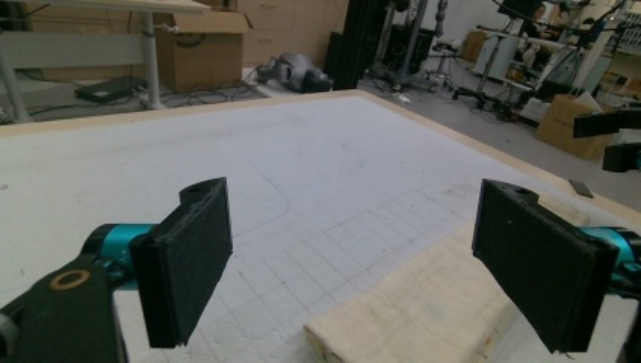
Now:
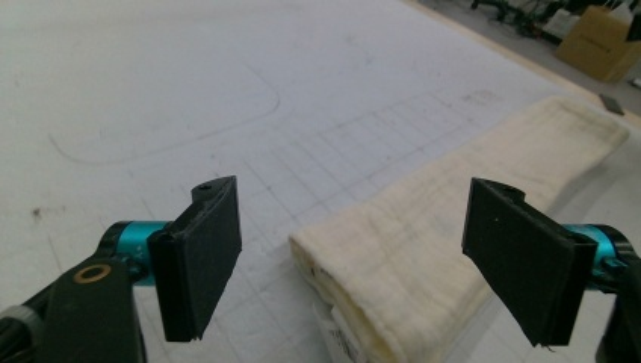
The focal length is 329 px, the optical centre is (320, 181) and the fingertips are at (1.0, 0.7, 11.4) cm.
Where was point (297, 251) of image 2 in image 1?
[310, 338]
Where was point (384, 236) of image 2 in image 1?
[383, 322]
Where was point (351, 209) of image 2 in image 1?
[354, 299]
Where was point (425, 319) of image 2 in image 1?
out of view
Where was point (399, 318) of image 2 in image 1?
out of view
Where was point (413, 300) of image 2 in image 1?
out of view
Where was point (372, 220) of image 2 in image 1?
[372, 308]
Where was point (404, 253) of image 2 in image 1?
[401, 337]
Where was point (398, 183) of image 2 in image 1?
[392, 274]
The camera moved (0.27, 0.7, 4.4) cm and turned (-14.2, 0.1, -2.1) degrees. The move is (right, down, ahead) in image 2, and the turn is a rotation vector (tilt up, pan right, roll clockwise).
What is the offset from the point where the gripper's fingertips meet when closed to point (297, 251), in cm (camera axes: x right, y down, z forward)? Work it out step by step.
In image 1: (310, 338)
Lens distortion: small
With the camera's turn undone = (310, 338) rotated by (14.2, -0.1, 2.1) degrees = (306, 246)
Shift in x = 306 - 297 = 9 px, too small to triangulate
Depth ~ 14.7 cm
Right of the camera = (x - centre x) * depth / focal length = (297 - 320) * 14.7 / 329 = -1.0 cm
Down from the camera = (y - centre y) * depth / focal length = (251 - 181) * 14.7 / 329 = 3.1 cm
Offset = (right, down, depth) - fingertips = (-1.0, 3.1, 14.7) - (1.0, 0.7, 11.4) = (-2.0, 2.4, 3.3) cm
Between the fingers? no
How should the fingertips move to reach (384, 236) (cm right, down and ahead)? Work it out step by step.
In image 1: (383, 322)
Lens distortion: small
With the camera's turn undone = (383, 322) rotated by (14.2, -0.1, 2.1) degrees = (375, 235)
Shift in x = 375 - 384 = -9 px, too small to triangulate
Depth ~ 16.3 cm
Right of the camera = (x - centre x) * depth / focal length = (384 - 320) * 16.3 / 329 = 3.2 cm
Down from the camera = (y - centre y) * depth / focal length = (236 - 181) * 16.3 / 329 = 2.7 cm
Offset = (right, down, depth) - fingertips = (3.2, 2.7, 16.3) - (1.0, 0.7, 11.4) = (2.2, 2.0, 4.9) cm
Between the fingers? no
